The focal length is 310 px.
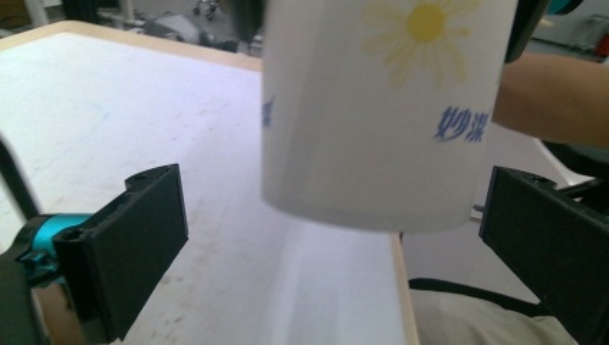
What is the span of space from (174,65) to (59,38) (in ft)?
0.590

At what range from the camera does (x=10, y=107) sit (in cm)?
31.9

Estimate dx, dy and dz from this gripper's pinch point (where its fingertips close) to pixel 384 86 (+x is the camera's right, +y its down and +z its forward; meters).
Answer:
(0.013, -0.032, -0.025)

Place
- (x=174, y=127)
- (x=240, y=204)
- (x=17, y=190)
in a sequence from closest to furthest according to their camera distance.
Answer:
1. (x=17, y=190)
2. (x=240, y=204)
3. (x=174, y=127)

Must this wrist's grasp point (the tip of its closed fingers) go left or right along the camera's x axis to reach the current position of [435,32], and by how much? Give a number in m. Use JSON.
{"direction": "right", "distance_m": 0.024}

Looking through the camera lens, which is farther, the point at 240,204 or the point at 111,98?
the point at 111,98

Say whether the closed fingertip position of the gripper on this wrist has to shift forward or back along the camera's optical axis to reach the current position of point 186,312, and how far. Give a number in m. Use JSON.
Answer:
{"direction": "forward", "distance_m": 0.077}

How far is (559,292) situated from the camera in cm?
7.1

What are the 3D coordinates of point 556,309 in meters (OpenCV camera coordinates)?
(0.059, 0.032, 0.072)

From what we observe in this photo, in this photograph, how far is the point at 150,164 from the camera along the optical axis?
29.0 centimetres

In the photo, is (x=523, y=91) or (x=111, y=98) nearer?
(x=523, y=91)

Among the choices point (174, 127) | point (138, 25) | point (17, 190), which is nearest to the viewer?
point (17, 190)

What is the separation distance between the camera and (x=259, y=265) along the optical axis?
22.7 cm

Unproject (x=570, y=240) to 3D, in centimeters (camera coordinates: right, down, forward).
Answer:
(6.0, 1.5, 7.0)

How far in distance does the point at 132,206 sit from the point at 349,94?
0.206 ft

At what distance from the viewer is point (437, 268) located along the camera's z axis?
1.016m

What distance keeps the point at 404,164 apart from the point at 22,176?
0.139 metres

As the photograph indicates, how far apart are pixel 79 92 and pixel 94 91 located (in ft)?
0.048

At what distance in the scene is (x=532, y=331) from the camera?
14.24 inches

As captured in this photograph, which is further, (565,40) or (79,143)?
(565,40)

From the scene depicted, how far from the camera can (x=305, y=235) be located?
0.842ft

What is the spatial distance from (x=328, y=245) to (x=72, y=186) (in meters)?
0.214

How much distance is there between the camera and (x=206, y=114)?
14.83 inches

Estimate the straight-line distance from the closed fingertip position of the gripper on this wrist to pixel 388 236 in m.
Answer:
0.179

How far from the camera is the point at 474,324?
353 mm

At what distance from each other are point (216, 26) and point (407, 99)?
2.891 m

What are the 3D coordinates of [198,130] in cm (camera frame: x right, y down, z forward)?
(-11.8, -4.7, 34.7)
